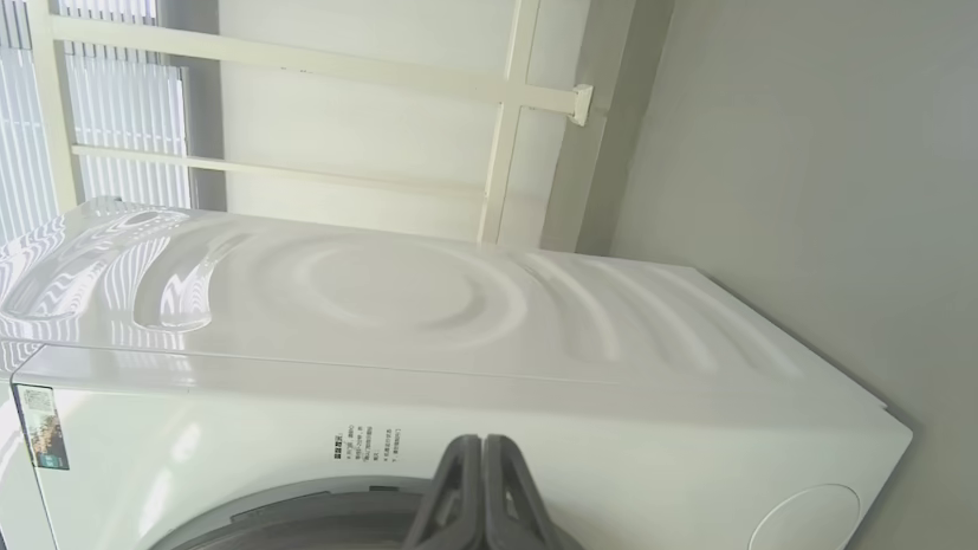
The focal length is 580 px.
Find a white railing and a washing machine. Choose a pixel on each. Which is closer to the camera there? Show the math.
White railing: at (507, 90), depth ≈ 100.1 cm
Washing machine: at (161, 407), depth ≈ 35.2 cm
Comparison: 35.2 < 100.1
Answer: washing machine
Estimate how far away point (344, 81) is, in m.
1.006
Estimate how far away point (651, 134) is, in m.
0.971
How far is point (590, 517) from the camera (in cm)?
43.7
